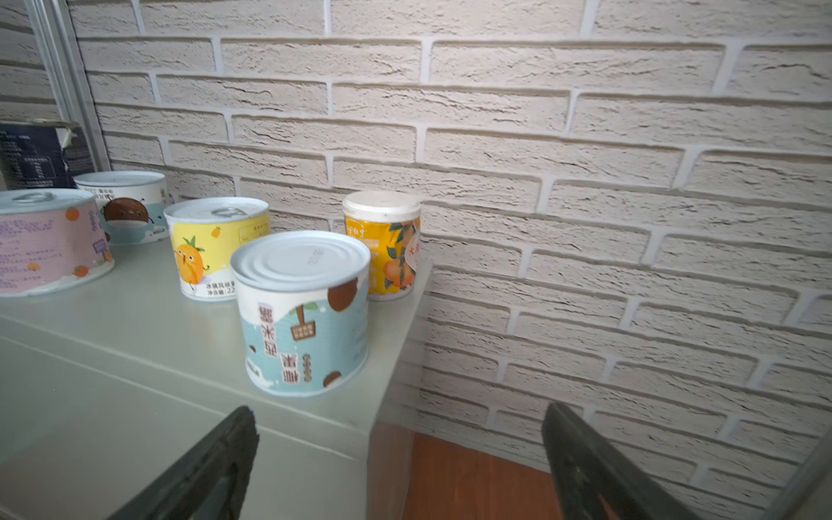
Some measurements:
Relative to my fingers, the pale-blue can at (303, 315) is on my left.
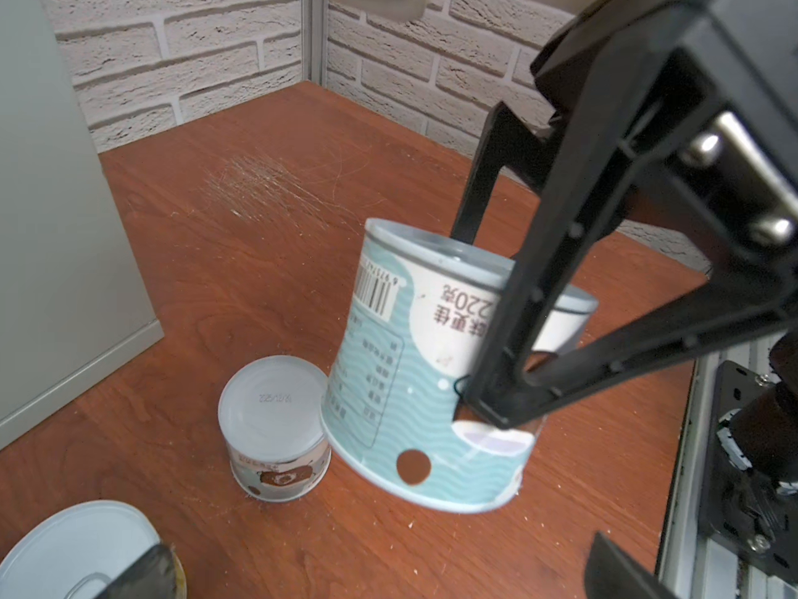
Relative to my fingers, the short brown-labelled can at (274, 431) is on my left.
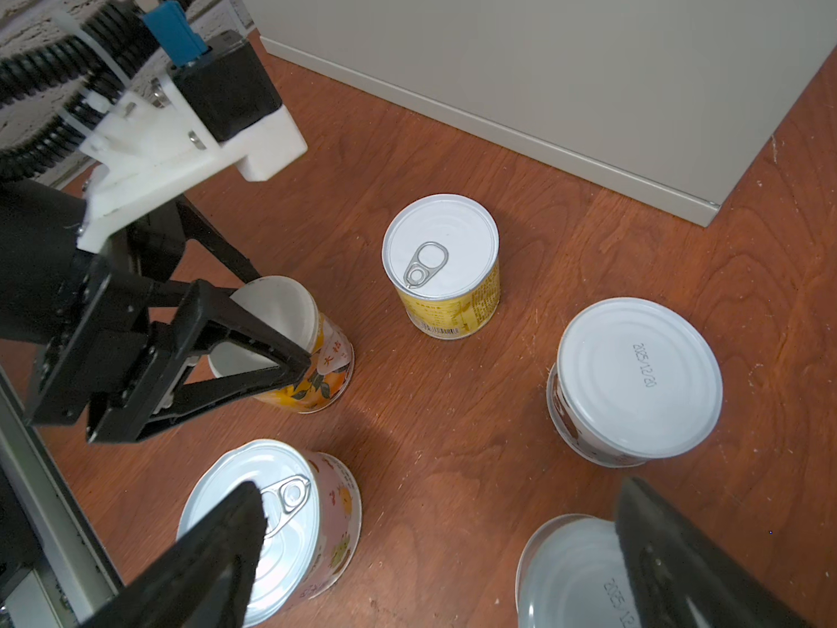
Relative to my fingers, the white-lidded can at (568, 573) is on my right.
